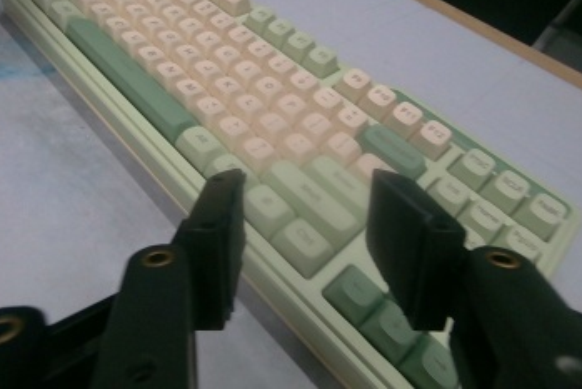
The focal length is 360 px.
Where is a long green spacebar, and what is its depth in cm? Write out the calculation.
Pixel: (149, 97)
Endpoints: (118, 87), (139, 66)
Span in pixels = √((139 - 118)² + (87 - 66)²) = 30 px
Physical span ≈ 1.7 cm
Depth = focal length · physical span / span in pixels = 360 · 1.7 / 30 = 20.4 cm
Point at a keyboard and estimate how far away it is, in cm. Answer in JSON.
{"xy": [222, 92], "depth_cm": 20.2}
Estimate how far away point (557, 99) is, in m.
0.33
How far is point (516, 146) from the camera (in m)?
0.27
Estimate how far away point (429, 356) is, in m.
0.13
